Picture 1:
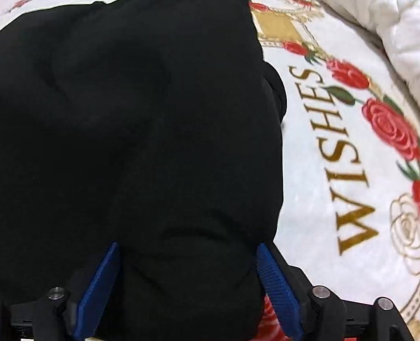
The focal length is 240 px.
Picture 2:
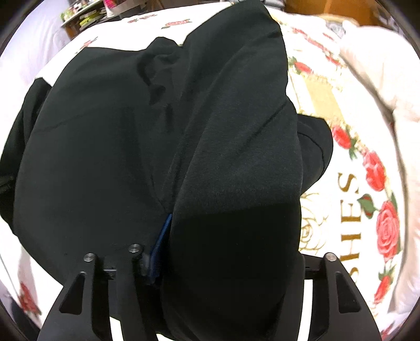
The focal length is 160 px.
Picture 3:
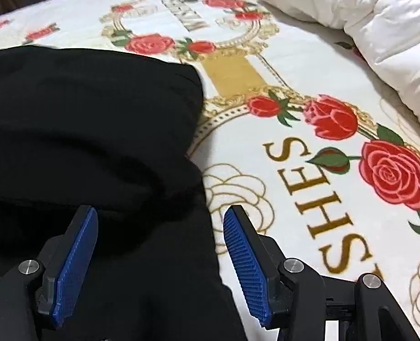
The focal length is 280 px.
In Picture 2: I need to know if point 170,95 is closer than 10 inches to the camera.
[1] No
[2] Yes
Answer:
[2] Yes
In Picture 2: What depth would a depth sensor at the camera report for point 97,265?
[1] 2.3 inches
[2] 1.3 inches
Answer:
[1] 2.3 inches
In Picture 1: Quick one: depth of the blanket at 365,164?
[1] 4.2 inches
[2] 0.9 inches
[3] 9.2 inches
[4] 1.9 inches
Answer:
[3] 9.2 inches
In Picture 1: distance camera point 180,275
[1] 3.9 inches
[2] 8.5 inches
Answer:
[1] 3.9 inches
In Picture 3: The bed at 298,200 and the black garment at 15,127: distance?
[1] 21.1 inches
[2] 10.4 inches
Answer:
[2] 10.4 inches
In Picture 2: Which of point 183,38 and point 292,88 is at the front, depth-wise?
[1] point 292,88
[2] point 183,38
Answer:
[1] point 292,88
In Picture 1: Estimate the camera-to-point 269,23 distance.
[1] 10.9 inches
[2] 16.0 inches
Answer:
[2] 16.0 inches
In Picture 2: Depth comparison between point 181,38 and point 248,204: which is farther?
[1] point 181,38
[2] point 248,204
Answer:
[1] point 181,38
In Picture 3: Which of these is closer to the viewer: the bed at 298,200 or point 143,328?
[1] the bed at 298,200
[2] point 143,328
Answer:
[2] point 143,328
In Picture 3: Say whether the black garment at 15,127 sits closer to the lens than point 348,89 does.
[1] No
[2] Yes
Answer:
[2] Yes
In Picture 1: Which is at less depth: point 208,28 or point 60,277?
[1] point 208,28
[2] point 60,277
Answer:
[2] point 60,277
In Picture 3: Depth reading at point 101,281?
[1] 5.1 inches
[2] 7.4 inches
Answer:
[2] 7.4 inches
